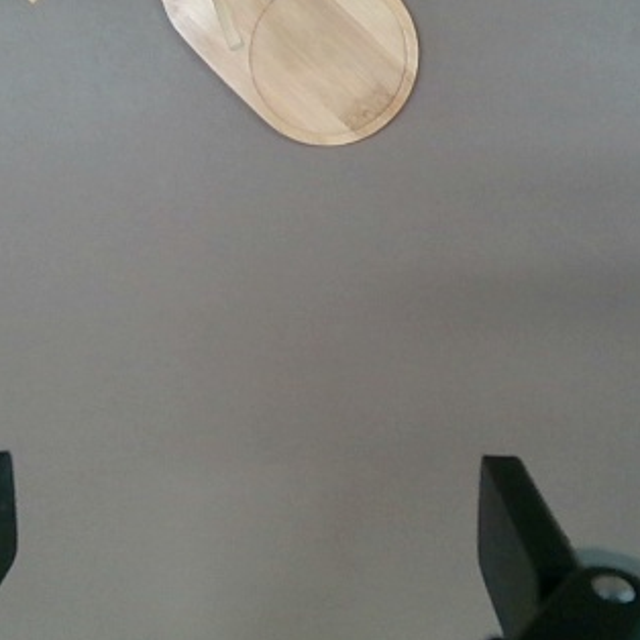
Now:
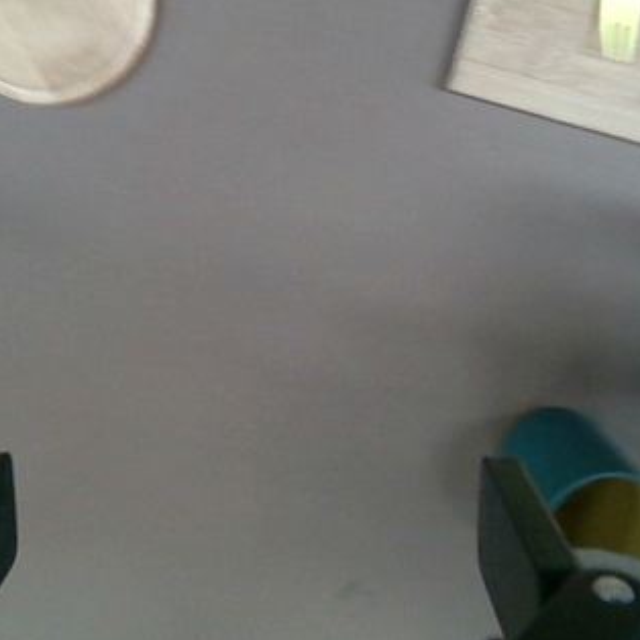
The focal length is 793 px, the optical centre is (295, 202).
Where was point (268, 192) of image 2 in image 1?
[541, 164]
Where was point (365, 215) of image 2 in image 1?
[625, 160]
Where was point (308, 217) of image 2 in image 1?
[579, 175]
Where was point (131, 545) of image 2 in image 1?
hidden
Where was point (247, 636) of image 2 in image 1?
[614, 543]
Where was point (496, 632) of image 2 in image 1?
on the gripper
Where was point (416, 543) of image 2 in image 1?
out of view
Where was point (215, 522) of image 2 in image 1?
[563, 451]
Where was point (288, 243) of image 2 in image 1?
[568, 201]
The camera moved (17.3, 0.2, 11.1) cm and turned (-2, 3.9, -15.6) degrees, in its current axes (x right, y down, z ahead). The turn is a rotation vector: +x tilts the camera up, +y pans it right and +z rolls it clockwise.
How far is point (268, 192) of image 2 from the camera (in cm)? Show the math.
Same point in image 1: (541, 164)
Lens distortion: small
Without the rotation = (541, 164) rotated by (2, -3.9, 15.6) degrees = (489, 197)
Shift in x = 489 − 268 = 221 px
Pixels from centre = 489 − 295 = 194 px
Depth = (focal length × move right − pixels from centre × move ahead) / shift = (793 × 17.3 − 194 × 11.1) / 221 = (13718.9 − 2153.4) / 221 = 11565.5 / 221 = 52.3 cm
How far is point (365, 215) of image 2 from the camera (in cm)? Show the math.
Same point in image 1: (625, 160)
Lens distortion: small
Without the rotation = (625, 160) rotated by (2, -3.9, 15.6) degrees = (567, 215)
Shift in x = 567 − 365 = 202 px
Pixels from centre = 567 − 295 = 272 px
Depth = (focal length × move right − pixels from centre × move ahead) / shift = (793 × 17.3 − 272 × 11.1) / 202 = (13718.9 − 3019.2) / 202 = 10699.7 / 202 = 53.0 cm
